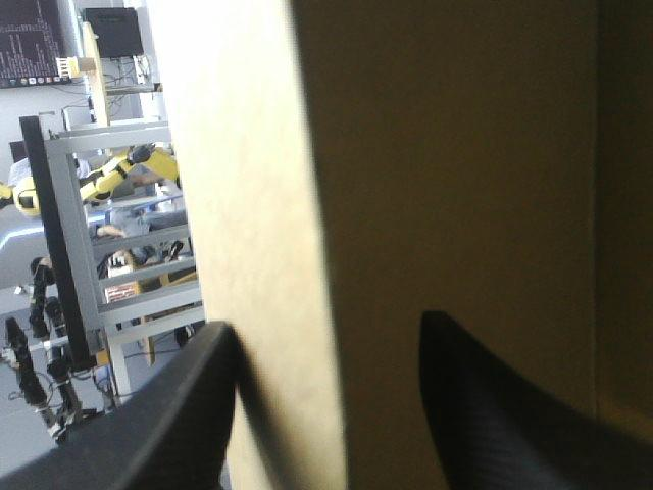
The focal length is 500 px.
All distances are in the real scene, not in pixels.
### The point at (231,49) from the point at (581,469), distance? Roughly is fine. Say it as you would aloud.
Nine centimetres

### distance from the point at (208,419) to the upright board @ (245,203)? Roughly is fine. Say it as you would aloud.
Four centimetres

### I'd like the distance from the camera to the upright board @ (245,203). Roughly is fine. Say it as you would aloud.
Ten centimetres

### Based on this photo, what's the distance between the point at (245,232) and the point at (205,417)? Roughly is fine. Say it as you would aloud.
Four centimetres

